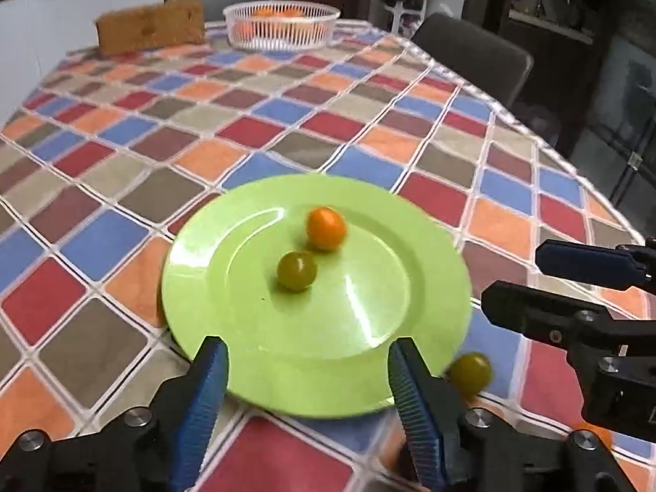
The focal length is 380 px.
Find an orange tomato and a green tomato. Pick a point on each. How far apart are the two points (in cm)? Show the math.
Orange tomato: pixel (326, 228), depth ≈ 28.2 cm
Green tomato: pixel (296, 271), depth ≈ 25.9 cm
Offset across the image ≈ 3.7 cm
Depth offset = 28.2 - 25.9 = 2.3 cm
Distance = √(offset across the image² + depth offset²) = √(3.7² + 2.3²) = 4.4 cm
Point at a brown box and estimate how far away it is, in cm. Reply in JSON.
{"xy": [151, 26], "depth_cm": 69.3}
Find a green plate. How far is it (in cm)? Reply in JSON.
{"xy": [374, 323], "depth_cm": 25.2}
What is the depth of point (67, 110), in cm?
49.9
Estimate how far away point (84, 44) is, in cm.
141.7
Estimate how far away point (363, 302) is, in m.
0.26
